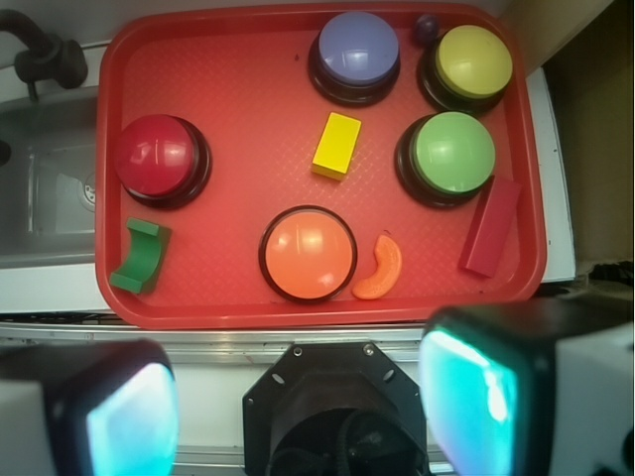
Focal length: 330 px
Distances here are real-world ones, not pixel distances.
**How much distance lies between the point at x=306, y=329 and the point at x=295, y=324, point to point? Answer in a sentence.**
The distance of the point at x=306, y=329 from the point at x=295, y=324 is about 0.011 m.

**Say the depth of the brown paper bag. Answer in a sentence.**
I don't see a brown paper bag.

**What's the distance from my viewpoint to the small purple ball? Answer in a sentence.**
The small purple ball is at a depth of 0.296 m.

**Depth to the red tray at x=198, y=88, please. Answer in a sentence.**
The camera depth at the red tray at x=198, y=88 is 0.310 m.

